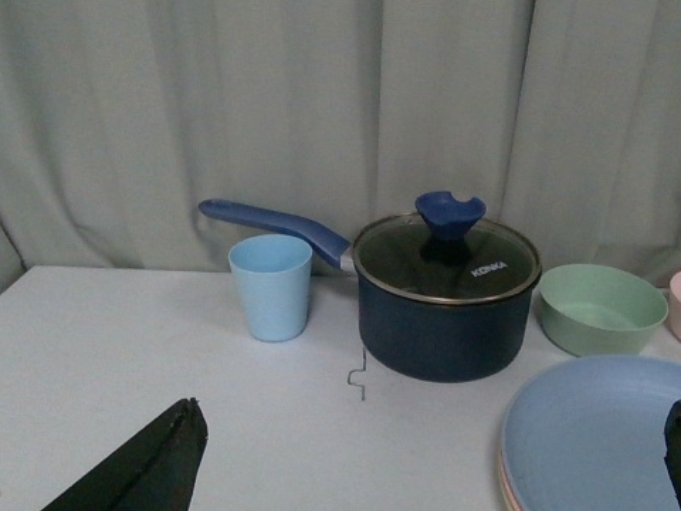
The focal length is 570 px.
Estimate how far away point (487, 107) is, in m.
0.52
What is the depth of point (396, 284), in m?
0.47
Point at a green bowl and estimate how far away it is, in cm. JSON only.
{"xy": [596, 308], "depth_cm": 59.2}
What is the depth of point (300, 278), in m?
0.51
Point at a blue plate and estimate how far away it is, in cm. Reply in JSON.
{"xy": [585, 426], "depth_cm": 43.8}
